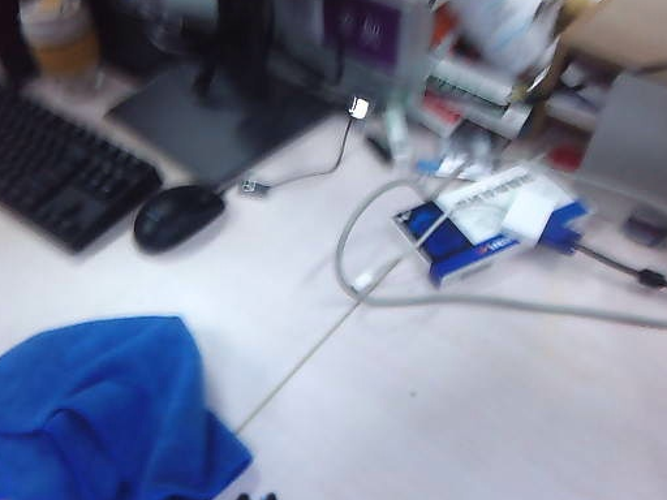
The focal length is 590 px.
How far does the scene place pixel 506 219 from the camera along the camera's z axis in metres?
0.619

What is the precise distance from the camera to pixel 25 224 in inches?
26.57

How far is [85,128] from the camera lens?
717 millimetres

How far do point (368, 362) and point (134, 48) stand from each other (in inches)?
25.17

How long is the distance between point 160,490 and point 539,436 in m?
0.310

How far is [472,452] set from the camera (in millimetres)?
494

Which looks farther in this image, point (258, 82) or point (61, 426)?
point (258, 82)

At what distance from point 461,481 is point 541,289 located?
22.2 cm

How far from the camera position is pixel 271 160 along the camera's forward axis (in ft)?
2.437

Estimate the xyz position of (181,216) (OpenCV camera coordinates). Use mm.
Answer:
(-165, -36, 639)

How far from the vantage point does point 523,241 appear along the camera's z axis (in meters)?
0.617

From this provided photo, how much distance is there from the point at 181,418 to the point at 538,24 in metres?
0.627

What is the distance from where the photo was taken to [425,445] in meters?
0.498

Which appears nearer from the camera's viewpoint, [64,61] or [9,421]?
[9,421]

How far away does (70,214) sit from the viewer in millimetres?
643

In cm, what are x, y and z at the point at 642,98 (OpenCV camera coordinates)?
(28.5, -13.9, 56.6)

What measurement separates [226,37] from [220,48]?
0.77 inches

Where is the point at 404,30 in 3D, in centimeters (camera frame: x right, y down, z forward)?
(7.9, -24.6, 68.0)

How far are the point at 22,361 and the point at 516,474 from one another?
0.436 meters

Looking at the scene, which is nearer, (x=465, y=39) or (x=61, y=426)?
(x=61, y=426)

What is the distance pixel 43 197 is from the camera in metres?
0.658
